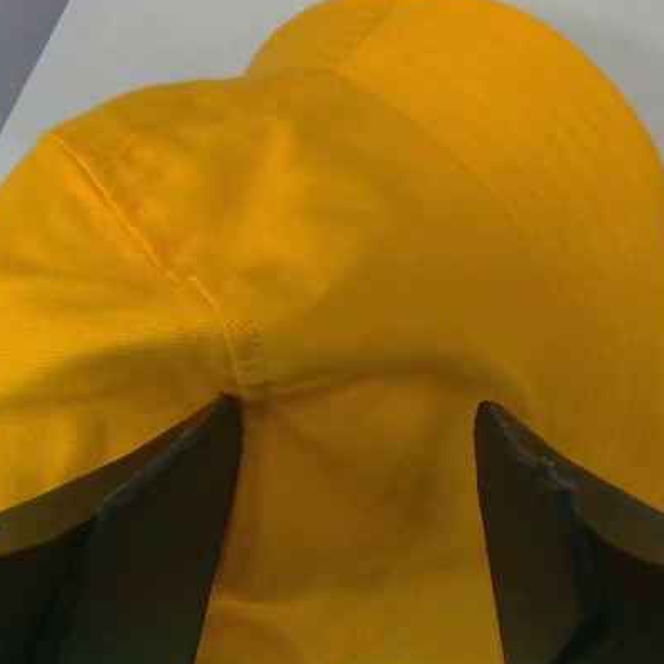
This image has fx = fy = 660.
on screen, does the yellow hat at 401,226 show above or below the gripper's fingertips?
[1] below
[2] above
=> [2] above
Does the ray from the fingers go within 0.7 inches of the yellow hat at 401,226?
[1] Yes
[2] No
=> [2] No
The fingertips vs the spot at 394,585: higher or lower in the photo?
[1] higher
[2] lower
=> [1] higher
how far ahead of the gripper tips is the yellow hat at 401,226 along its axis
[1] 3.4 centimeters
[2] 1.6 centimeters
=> [1] 3.4 centimeters
